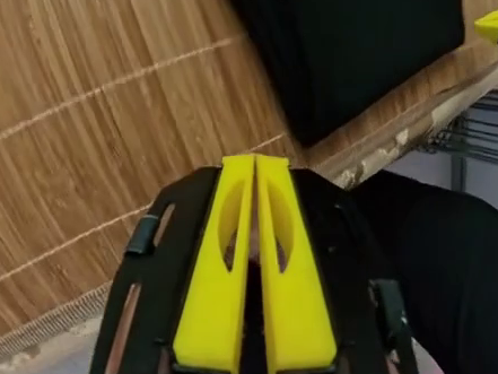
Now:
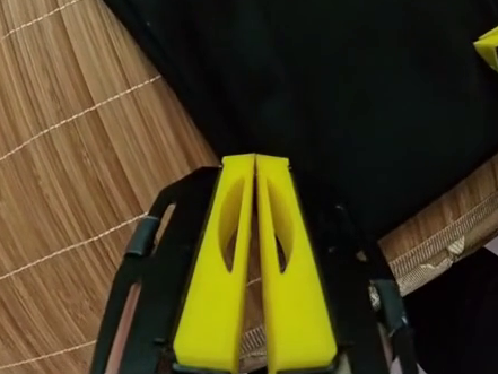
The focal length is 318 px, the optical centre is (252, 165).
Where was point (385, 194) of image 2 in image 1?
[363, 71]
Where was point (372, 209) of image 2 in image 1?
[354, 81]
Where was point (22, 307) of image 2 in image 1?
out of view
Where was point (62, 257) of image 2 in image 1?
[43, 116]
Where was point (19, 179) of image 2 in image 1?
[1, 18]
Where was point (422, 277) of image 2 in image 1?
[379, 160]
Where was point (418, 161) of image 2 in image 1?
[385, 49]
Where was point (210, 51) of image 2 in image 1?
out of view
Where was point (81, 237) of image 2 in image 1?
[74, 88]
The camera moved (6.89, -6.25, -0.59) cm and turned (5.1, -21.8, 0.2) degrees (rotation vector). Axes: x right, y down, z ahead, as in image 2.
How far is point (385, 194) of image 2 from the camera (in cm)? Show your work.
In image 1: (363, 71)
Lens distortion: too large to triangulate
Depth ≈ 16.7 cm
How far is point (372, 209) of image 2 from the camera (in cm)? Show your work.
In image 1: (354, 81)
Lens distortion: too large to triangulate
Depth ≈ 16.8 cm
